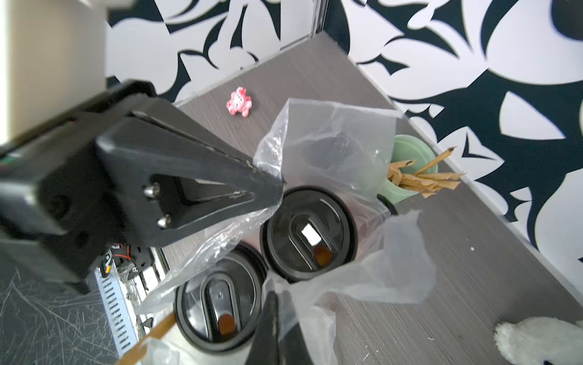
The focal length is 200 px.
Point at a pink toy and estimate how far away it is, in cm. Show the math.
Position in the image: (240, 103)
Edge pixels: (235, 113), (245, 89)
Apparent size = √((245 − 235)² + (113 − 89)²) = 26 px
Physical size ≈ 6.7 cm
Distance = focal length × physical size ÷ apparent size = 200 × 6.7 ÷ 26 = 51.5 cm
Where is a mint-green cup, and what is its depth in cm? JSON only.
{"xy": [410, 148], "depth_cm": 38.8}
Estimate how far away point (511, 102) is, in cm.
40.8
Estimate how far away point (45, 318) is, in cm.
41.5
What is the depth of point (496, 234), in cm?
47.2
